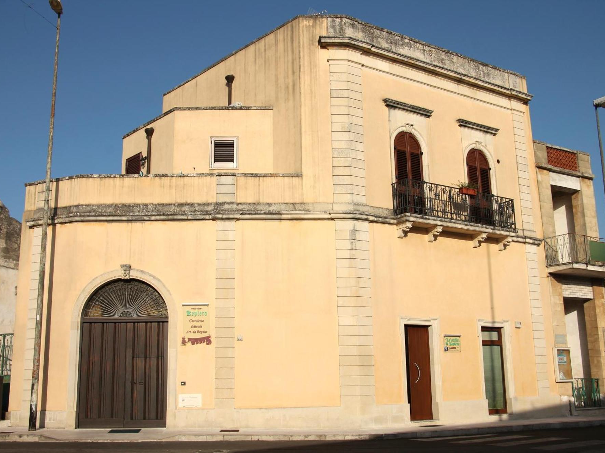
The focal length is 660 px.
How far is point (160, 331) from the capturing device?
17068mm

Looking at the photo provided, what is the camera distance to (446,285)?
63.3 feet

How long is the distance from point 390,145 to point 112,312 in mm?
9115

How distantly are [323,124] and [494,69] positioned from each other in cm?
780

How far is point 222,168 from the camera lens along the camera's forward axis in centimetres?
1952

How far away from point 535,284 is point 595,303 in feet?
11.2

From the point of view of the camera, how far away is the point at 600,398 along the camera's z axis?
73.1 ft

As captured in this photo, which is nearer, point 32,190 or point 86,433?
point 86,433

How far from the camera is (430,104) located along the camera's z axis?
20603 millimetres

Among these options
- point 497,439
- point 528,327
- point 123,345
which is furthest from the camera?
point 528,327

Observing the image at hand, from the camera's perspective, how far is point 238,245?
17.3 m

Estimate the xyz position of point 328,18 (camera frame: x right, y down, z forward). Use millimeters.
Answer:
(744, -5995, 18822)

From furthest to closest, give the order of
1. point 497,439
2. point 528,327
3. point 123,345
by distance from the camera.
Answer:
point 528,327 > point 123,345 > point 497,439

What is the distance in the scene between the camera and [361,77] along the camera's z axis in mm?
18969

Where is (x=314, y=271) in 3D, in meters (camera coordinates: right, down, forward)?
(0.31, 1.19, 17.34)

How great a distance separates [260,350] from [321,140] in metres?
5.95

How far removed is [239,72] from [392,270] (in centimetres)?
820

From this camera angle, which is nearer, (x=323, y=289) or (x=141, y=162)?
(x=323, y=289)

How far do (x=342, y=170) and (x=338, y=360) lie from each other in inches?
201

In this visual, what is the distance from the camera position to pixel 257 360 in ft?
54.7

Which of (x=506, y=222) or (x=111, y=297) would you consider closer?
(x=111, y=297)

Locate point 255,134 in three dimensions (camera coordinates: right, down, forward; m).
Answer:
(-1.39, -2.76, 19.58)

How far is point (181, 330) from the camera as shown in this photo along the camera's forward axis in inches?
661
